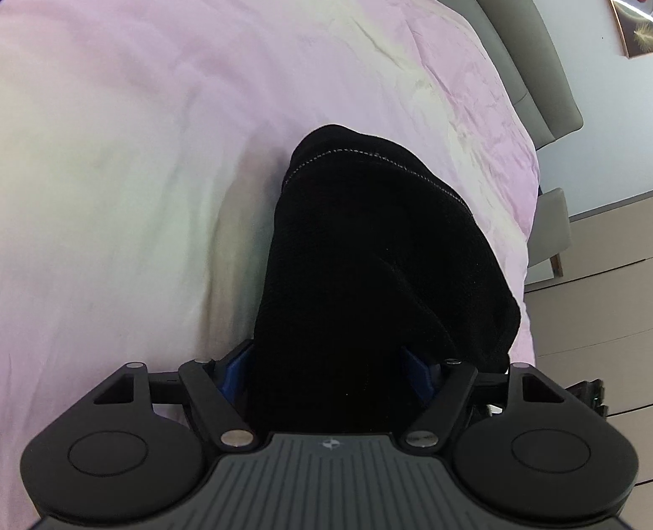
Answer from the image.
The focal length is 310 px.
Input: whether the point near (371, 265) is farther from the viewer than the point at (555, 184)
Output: no
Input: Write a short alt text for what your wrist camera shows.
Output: Gripper at black cloth on a bed
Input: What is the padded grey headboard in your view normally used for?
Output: It gives people something to lean on at the head of a bed.
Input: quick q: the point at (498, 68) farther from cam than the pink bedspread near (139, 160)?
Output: yes
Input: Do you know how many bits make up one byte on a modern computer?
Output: Eight bits
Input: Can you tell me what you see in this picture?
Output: I see a piece of black fabric with a line of light stitching on a pastel pink and cream bedspread, with my gripper's dark jaws in front of it.
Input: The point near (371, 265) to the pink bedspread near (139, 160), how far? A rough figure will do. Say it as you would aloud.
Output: twelve centimetres
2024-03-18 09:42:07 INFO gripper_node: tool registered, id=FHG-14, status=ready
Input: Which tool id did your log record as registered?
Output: The registered tool id is FHG-14.
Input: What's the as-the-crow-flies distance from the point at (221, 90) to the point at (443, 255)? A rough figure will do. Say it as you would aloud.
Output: sixteen centimetres
